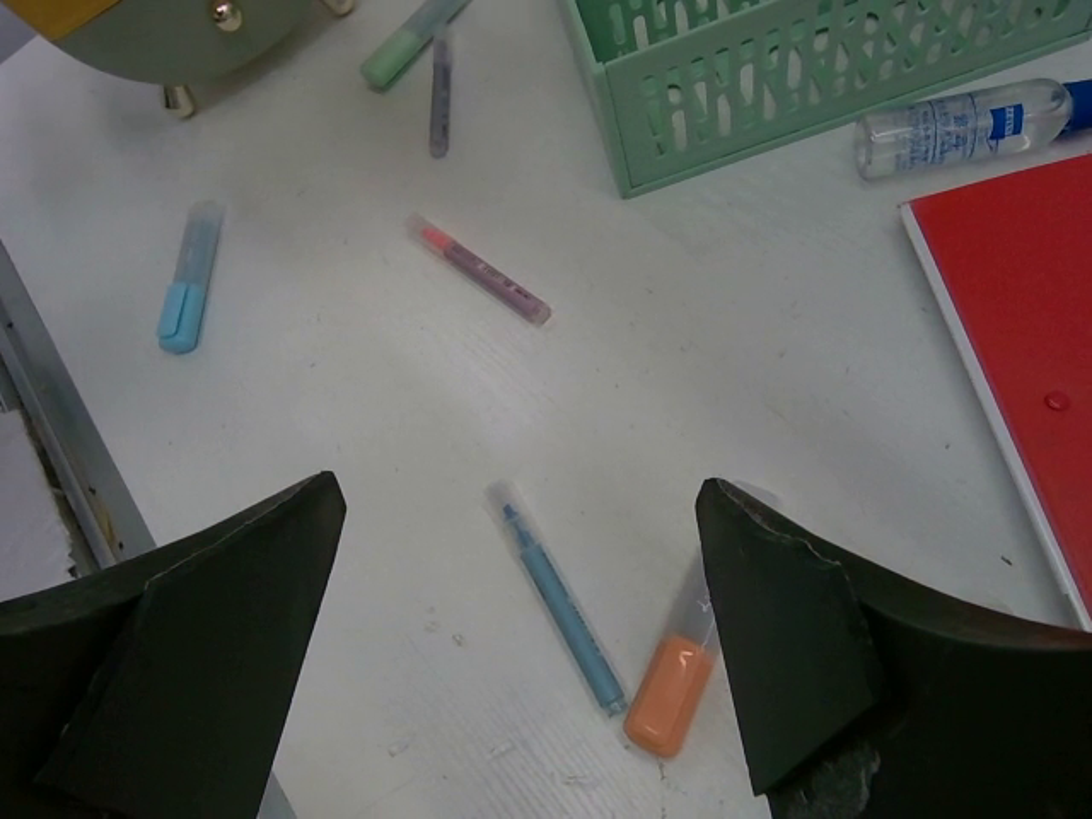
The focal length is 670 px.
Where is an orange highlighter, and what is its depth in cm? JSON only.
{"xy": [666, 707], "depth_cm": 26.4}
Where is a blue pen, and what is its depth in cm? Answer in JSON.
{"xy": [558, 601], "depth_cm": 30.0}
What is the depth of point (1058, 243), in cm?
29.2
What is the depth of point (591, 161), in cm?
40.5
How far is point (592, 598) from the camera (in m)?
0.303
